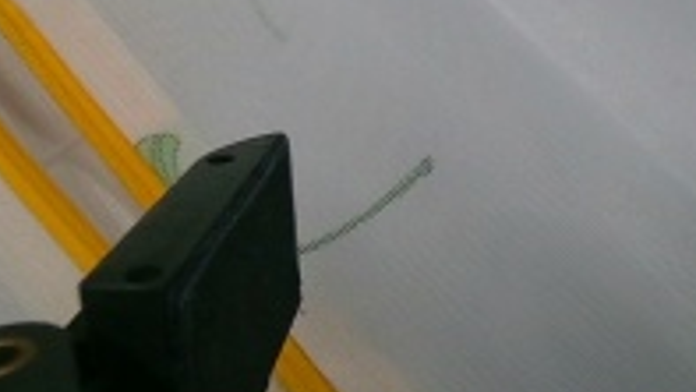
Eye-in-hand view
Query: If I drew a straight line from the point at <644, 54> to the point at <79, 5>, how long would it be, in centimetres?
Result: 11.4 cm
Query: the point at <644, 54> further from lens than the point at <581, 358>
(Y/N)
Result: Y
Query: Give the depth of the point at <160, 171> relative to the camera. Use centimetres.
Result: 14.2 cm
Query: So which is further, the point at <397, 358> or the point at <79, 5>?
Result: The point at <79, 5>
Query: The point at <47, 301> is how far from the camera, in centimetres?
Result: 13.0 cm
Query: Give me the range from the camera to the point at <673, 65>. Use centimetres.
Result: 14.6 cm
